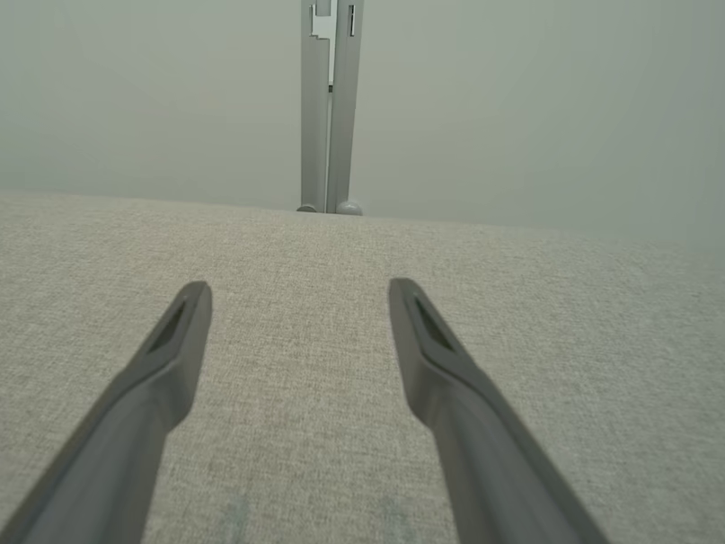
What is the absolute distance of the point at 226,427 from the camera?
6.29 inches

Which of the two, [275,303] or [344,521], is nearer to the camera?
[344,521]

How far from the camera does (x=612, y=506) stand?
0.159 meters

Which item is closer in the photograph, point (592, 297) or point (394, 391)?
point (394, 391)

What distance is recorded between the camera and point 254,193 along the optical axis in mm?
657

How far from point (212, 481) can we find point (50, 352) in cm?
10.1

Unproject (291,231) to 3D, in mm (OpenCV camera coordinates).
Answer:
(-50, -29, 312)

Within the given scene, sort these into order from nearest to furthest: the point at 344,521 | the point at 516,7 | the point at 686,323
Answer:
the point at 344,521, the point at 686,323, the point at 516,7

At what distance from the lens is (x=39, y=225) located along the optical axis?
0.282m

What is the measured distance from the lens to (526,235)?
34.8 cm

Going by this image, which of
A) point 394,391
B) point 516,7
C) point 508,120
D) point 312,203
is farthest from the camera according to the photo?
point 312,203

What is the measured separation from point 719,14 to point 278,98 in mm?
518

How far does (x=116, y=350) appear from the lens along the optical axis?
183 mm

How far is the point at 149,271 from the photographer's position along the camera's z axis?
24.0 cm

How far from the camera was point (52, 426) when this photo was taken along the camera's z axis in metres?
0.148

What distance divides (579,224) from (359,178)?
31.5cm

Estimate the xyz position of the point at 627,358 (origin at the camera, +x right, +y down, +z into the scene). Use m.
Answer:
(0.119, 0.039, 0.225)

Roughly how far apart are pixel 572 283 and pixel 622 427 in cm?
11.0

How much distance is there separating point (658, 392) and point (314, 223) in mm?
218

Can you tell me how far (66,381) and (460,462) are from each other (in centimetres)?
16.4

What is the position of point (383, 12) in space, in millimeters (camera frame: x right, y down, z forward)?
(25, -318, 543)

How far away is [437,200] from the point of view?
0.669 metres

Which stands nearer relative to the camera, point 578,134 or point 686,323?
point 686,323
